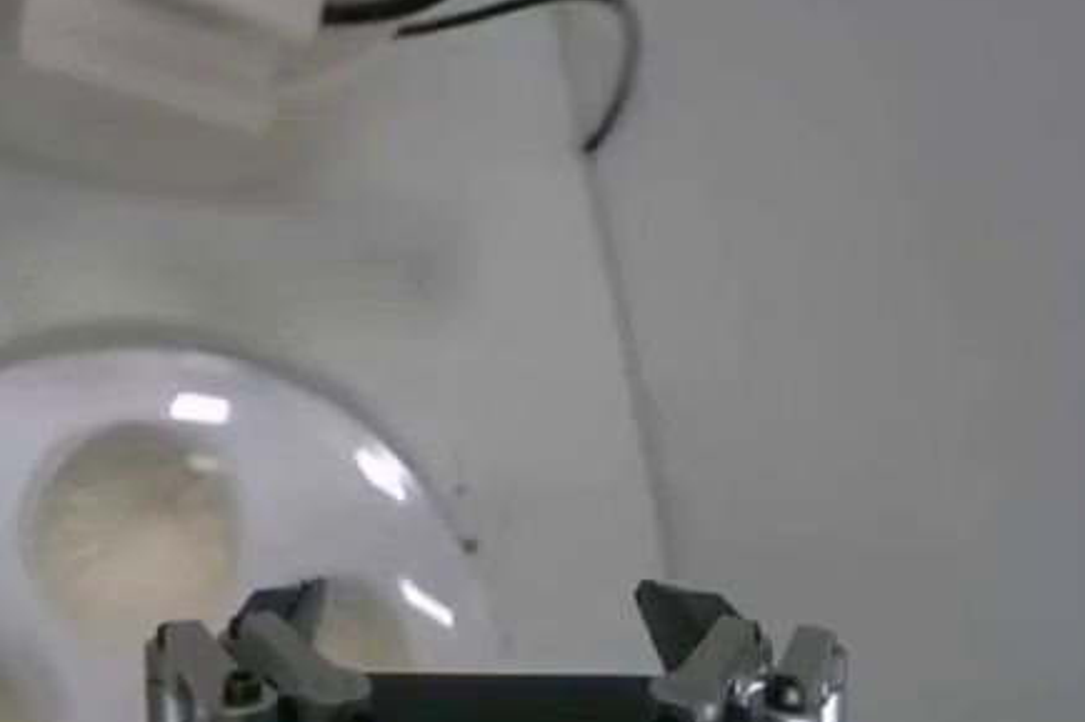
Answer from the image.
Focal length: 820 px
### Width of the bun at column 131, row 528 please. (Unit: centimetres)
8.2 cm

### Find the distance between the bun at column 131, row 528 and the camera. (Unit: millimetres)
342 mm

